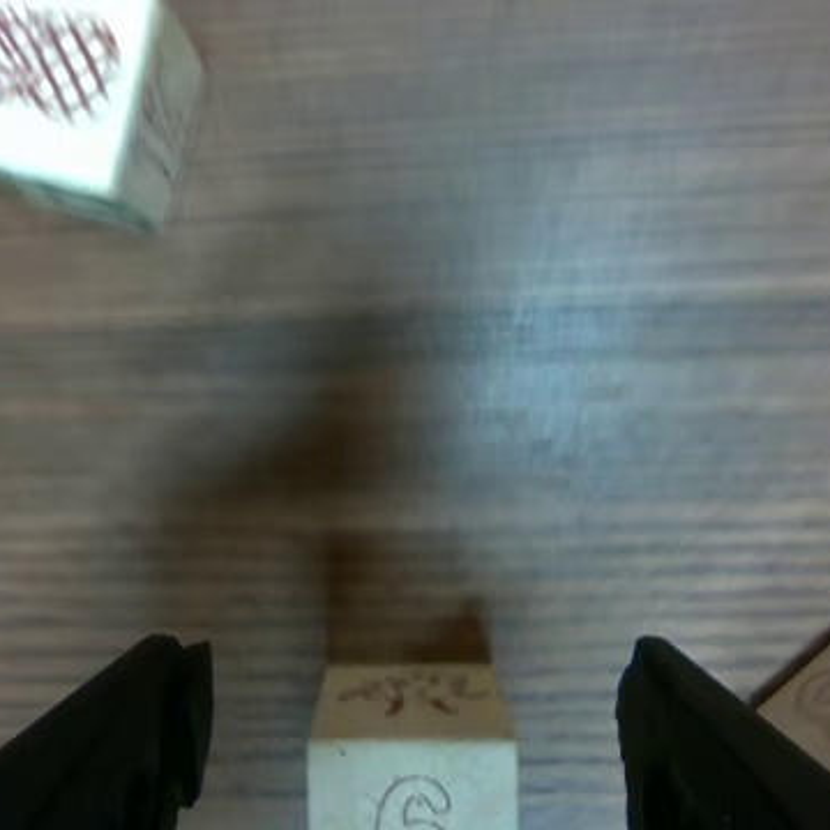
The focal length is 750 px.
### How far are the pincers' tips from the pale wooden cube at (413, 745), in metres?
About 0.018 metres.

